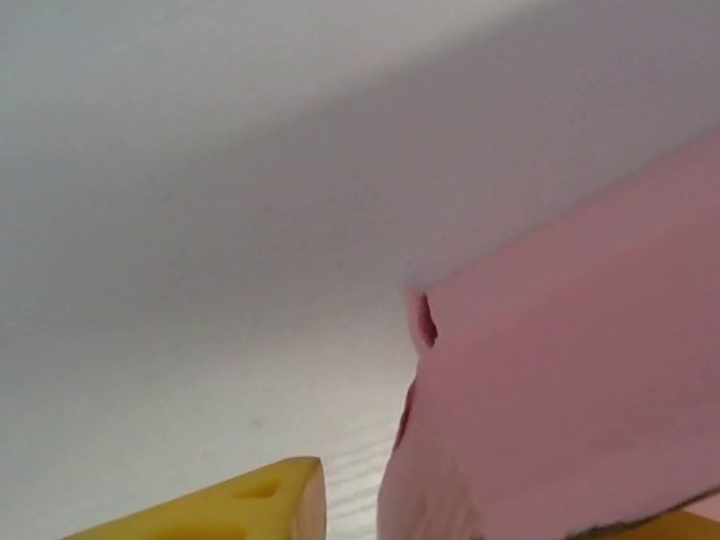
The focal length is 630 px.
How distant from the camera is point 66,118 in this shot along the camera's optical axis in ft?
0.617

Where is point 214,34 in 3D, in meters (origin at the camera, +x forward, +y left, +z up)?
(0.185, 0.042, 0.069)

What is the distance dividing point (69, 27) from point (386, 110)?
0.310 ft

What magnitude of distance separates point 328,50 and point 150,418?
123 millimetres

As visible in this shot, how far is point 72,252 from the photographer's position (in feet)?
0.629

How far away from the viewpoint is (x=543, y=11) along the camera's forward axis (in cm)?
18.3

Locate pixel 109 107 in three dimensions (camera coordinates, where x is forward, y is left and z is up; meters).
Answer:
(0.188, 0.073, 0.047)

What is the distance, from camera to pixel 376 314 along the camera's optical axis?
0.192 metres

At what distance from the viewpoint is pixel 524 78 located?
0.185 m

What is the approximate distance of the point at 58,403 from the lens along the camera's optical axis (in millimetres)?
196

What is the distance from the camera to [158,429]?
196 mm

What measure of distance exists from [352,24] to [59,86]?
0.087m

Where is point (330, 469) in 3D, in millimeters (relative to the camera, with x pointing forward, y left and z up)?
(197, 9, -62)

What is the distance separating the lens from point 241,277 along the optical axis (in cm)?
19.2

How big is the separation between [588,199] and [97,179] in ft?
0.484

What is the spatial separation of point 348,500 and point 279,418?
34mm

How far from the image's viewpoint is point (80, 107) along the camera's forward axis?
188 millimetres

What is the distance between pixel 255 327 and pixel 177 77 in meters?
0.077
